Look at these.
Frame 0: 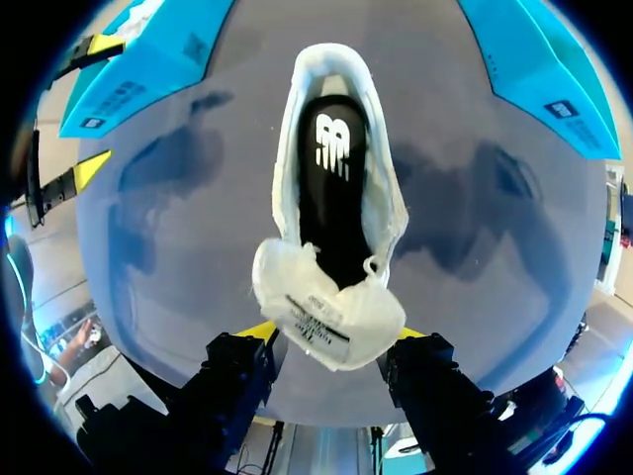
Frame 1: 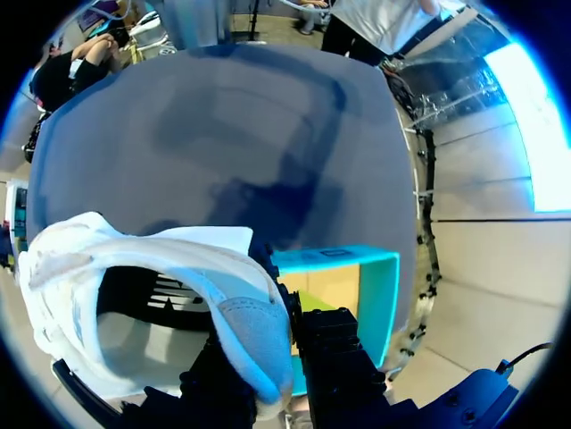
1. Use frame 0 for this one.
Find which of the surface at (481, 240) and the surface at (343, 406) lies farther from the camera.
The surface at (343, 406)
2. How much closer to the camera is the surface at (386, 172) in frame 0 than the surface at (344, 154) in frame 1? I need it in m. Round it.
0.33 m
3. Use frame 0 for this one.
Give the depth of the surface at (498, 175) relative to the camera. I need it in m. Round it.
0.20 m
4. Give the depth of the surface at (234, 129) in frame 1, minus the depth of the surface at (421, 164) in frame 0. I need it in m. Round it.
0.19 m
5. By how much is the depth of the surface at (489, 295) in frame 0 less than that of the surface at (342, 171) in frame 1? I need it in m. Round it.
0.21 m
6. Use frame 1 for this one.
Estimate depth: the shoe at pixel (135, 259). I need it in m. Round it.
0.08 m
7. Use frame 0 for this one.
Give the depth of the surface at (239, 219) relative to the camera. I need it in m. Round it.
0.23 m
